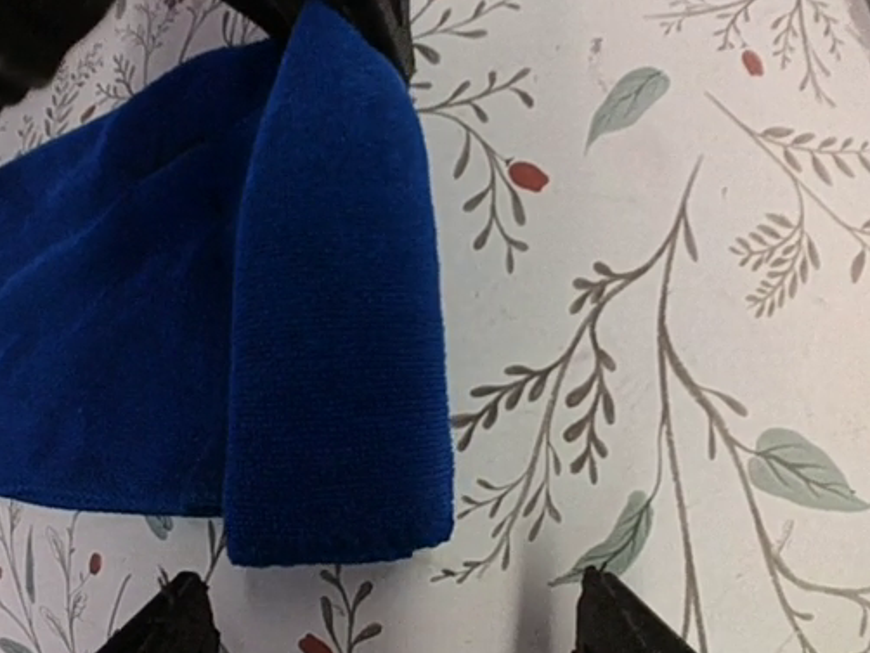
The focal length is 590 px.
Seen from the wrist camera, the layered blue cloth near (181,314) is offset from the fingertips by 0.060 metres left.
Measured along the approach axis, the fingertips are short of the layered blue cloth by 0.080 metres.
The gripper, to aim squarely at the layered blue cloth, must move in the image up.
